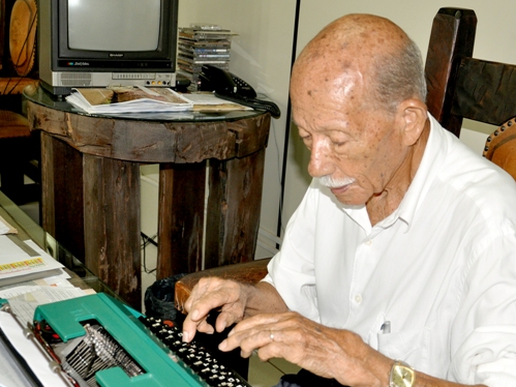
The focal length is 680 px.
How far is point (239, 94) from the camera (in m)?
2.812
